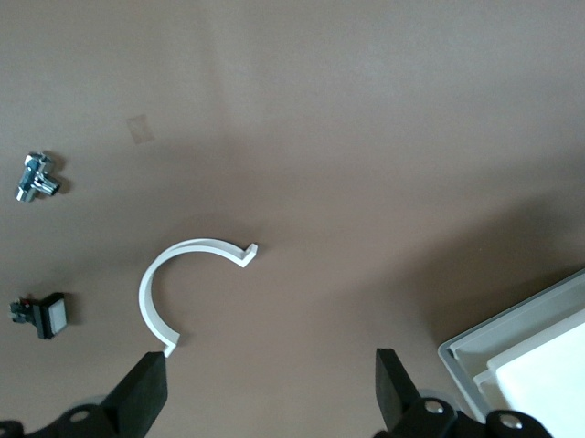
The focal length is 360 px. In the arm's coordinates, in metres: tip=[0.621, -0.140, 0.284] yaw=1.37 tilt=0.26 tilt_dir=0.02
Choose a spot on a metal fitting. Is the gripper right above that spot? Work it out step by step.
Metal fitting: pixel (37, 176)
Going straight down, the gripper lands at: (272, 195)
Error right in the picture ≈ -0.262 m
Error up in the picture ≈ 0.038 m
Picture right, in the arm's axes = (cos(yaw), sin(yaw)) = (cos(1.37), sin(1.37)) = (0.199, 0.980)
Picture up, in the arm's axes = (-sin(yaw), cos(yaw)) = (-0.980, 0.199)
Move = error right × picture right + error up × picture up = -0.262 × (0.199, 0.980) + 0.038 × (-0.980, 0.199) = (-0.089, -0.249) m
Target = tip + move = (0.621, -0.140) + (-0.089, -0.249) = (0.532, -0.389) m
Length of the move = √((-0.089)² + (-0.249)²) = 0.264 m
Lined up (within 0.02 m)? 0.264 ≥ 0.02, so no
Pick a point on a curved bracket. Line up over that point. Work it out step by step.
Curved bracket: pixel (146, 291)
Going straight down, the gripper lands at: (272, 195)
Error right in the picture ≈ -0.165 m
Error up in the picture ≈ -0.114 m
Picture right, in the arm's axes = (cos(yaw), sin(yaw)) = (cos(1.37), sin(1.37)) = (0.199, 0.980)
Picture up, in the arm's axes = (-sin(yaw), cos(yaw)) = (-0.980, 0.199)
Move = error right × picture right + error up × picture up = -0.165 × (0.199, 0.980) + (-0.114) × (-0.980, 0.199) = (0.079, -0.184) m
Target = tip + move = (0.621, -0.140) + (0.079, -0.184) = (0.700, -0.324) m
Length of the move = √(0.079² + (-0.184)²) = 0.200 m
Lined up before moving (within 0.02 m)? 0.200 ≥ 0.02, so no
